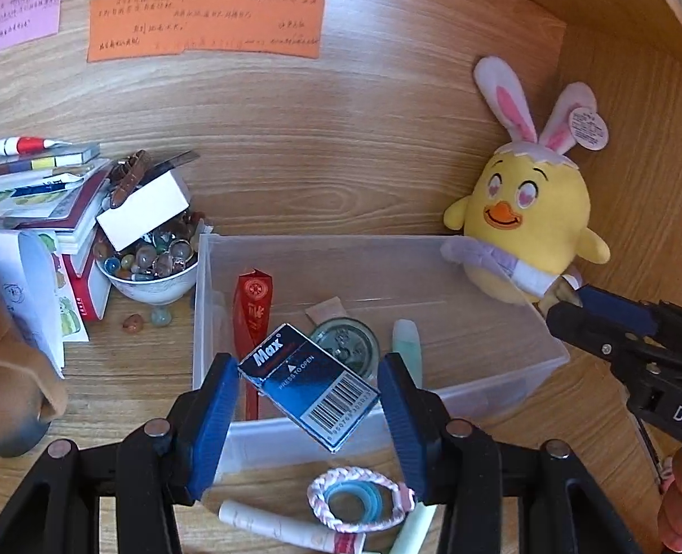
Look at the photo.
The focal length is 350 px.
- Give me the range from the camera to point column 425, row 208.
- Around 41.9 cm
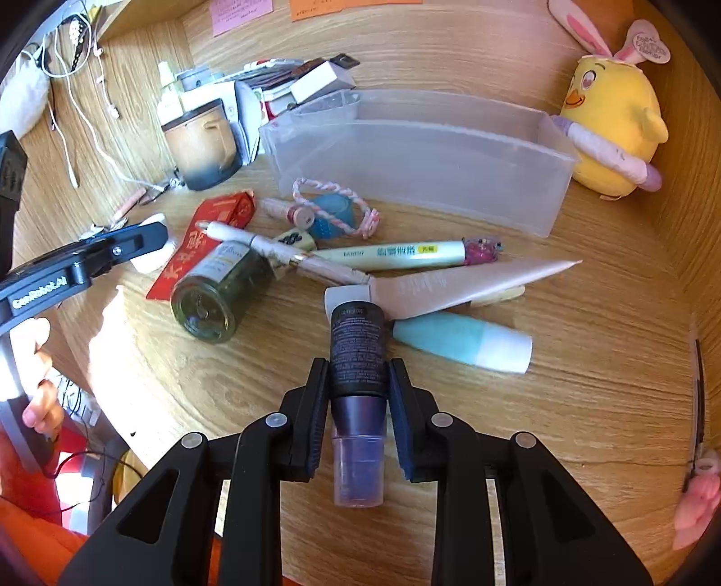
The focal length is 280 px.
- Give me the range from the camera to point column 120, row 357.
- Around 16.1 cm
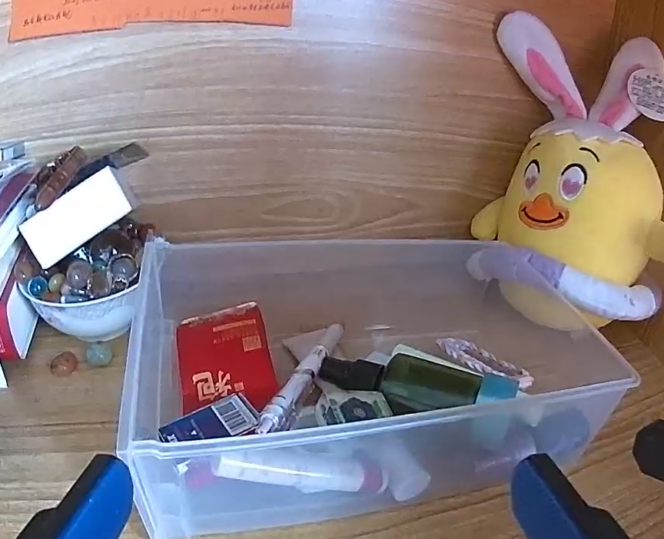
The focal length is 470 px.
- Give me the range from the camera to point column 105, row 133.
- Around 31.5 cm
